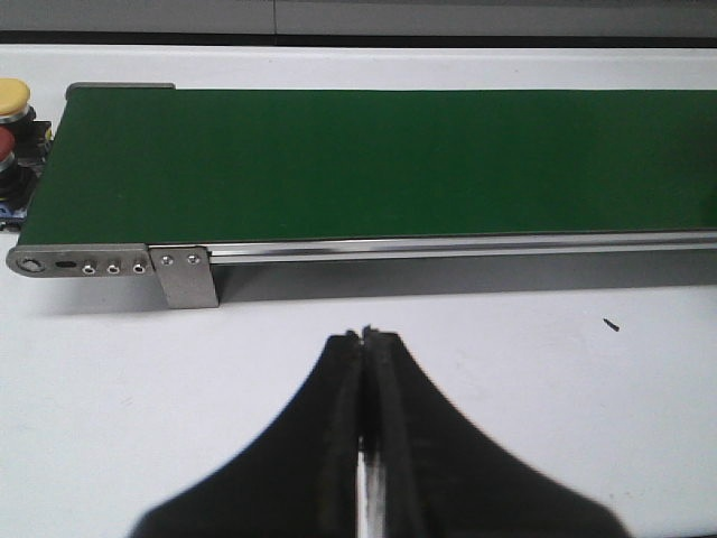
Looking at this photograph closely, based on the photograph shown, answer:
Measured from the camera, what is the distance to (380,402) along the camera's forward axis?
92 mm

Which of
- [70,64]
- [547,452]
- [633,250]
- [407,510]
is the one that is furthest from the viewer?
[70,64]

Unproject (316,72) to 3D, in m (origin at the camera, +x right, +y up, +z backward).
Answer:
(-0.044, 0.178, -0.572)

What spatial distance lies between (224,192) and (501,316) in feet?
0.722

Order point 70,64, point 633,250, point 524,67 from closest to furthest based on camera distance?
point 633,250 < point 70,64 < point 524,67

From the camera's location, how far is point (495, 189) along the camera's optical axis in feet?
1.292

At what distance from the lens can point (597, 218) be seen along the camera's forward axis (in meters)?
0.382

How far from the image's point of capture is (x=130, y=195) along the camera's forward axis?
1.189ft

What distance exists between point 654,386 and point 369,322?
0.203m

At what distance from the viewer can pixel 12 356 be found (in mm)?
360

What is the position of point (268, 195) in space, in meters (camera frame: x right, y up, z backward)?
(-0.062, 0.033, -0.374)

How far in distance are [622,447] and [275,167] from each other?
0.976 ft

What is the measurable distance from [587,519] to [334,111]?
0.404 metres

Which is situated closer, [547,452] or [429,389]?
[429,389]

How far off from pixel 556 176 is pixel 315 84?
10.61 inches

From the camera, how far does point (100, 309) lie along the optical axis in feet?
1.269

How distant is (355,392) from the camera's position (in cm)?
9.7

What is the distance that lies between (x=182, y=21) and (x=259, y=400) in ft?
1.357

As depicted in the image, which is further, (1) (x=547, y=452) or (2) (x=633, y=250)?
(2) (x=633, y=250)

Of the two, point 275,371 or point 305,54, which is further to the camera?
point 305,54

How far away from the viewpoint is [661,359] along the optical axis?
1.307 feet

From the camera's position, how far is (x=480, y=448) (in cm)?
7.3

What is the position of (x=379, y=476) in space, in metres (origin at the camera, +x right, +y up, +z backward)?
(0.003, -0.036, -0.087)
